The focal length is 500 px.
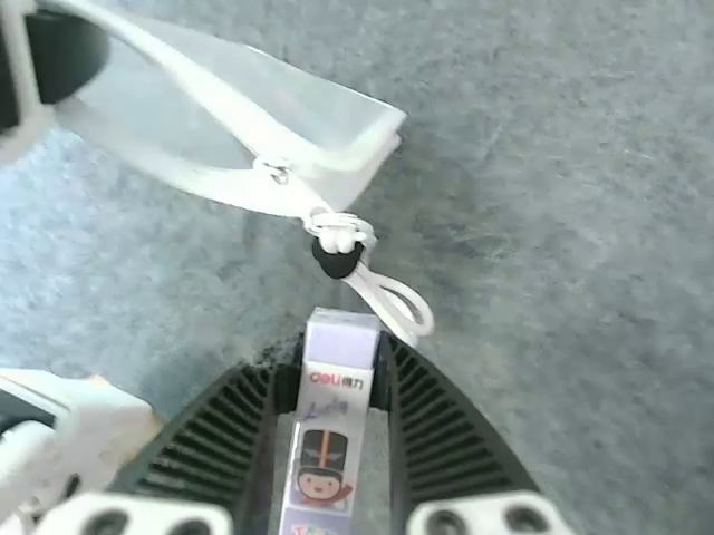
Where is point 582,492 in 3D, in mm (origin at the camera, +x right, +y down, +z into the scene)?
(124, 129, 291)

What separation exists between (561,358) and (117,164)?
35.6cm

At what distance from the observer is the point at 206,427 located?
0.312 ft

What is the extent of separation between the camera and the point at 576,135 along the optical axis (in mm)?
366

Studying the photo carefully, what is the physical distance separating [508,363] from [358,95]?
0.755 ft

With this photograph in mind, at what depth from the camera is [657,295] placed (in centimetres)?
32.3

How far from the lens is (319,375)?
4.82 inches

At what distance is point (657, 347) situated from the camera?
312mm

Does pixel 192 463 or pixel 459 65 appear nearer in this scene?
pixel 192 463

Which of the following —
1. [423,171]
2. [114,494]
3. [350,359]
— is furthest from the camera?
[423,171]

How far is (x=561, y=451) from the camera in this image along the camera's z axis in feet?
0.974

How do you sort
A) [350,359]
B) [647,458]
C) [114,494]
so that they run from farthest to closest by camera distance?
1. [647,458]
2. [350,359]
3. [114,494]

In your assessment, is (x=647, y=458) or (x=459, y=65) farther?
(x=459, y=65)

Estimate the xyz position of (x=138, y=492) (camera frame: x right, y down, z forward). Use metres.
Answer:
(-0.036, 0.035, 0.079)

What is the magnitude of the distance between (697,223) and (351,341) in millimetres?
313

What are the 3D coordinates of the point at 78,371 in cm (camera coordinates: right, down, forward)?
(-20.1, 7.2, 35.1)

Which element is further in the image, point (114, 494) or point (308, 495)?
point (308, 495)

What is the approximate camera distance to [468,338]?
32.3cm

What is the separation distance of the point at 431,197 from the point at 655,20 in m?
0.227

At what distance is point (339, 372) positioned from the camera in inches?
4.82

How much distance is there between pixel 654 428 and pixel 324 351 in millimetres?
258

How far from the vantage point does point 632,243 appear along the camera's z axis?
13.24 inches

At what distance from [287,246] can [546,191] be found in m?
0.188
